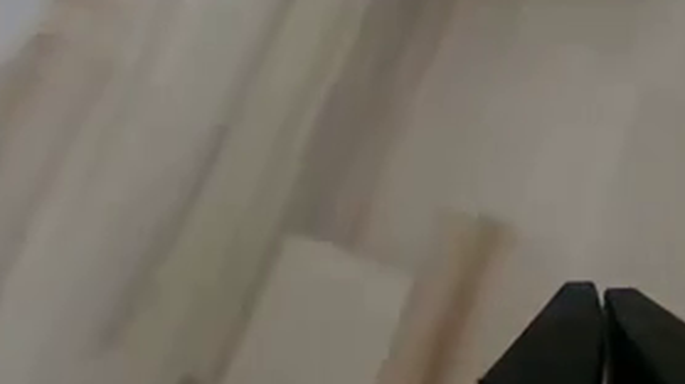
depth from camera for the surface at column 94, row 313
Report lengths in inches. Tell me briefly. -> Approximately 10.1 inches.
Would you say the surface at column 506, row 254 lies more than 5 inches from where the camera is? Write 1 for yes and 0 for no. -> 1
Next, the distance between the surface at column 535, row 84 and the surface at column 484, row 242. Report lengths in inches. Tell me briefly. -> 2.2 inches or so.
